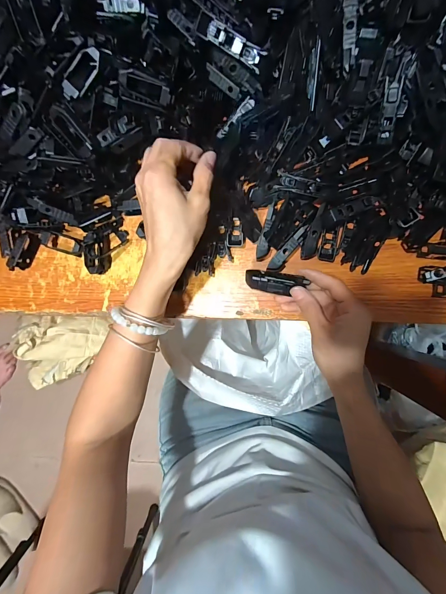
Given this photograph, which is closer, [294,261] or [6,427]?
[294,261]

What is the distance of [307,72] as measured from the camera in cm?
27.4

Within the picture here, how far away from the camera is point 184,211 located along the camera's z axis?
0.250 meters

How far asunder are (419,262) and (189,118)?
0.971ft

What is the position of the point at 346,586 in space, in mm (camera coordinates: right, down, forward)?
(87, 200, 195)

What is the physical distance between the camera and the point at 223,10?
25.2cm

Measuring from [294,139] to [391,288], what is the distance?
19.8cm

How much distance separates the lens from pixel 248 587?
192 millimetres

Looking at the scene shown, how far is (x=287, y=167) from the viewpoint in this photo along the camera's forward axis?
1.070 feet

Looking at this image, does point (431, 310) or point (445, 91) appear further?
point (431, 310)

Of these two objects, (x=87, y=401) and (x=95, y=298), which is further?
(x=95, y=298)

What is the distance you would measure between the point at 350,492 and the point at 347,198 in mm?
336

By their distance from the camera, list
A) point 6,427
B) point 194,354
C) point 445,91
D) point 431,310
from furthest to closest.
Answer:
point 6,427 → point 194,354 → point 431,310 → point 445,91

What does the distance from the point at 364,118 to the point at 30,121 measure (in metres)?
0.333

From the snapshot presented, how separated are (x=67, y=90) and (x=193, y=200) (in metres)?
0.160

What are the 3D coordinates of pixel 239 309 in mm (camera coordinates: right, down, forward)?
(22, 15, 339)

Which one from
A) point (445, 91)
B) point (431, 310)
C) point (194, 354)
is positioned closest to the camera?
point (445, 91)

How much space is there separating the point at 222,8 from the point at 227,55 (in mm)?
34

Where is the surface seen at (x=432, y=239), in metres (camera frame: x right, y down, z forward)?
(0.244, -0.066, 0.307)

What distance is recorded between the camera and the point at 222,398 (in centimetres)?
41.0

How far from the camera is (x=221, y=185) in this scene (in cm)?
33.6

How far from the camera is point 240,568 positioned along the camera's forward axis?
0.200 meters

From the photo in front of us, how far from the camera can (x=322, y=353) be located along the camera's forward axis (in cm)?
26.9
